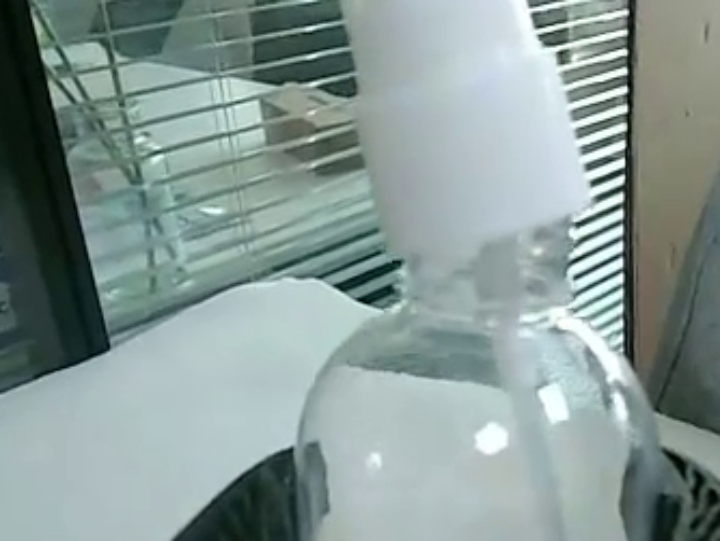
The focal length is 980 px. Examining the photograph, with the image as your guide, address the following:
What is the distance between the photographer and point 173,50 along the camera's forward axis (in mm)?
773

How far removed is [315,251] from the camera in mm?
900

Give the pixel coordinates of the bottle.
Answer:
[468, 490]

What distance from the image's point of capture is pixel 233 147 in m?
0.83

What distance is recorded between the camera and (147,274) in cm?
80.3

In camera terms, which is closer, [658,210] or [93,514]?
[93,514]

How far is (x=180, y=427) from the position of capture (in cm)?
62.1

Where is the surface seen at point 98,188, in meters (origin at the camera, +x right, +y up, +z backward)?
(-0.192, 0.060, -0.759)

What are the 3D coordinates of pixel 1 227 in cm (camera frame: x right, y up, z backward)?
(-24.3, 2.9, -70.6)

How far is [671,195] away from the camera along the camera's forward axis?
0.93 metres

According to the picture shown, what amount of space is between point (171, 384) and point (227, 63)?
27.3cm

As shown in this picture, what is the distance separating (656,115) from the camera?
88.6 centimetres

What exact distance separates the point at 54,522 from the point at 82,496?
2.2cm

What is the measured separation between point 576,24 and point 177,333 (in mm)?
549

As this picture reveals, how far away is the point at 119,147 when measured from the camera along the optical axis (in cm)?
76.6

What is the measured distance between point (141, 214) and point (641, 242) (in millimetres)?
458
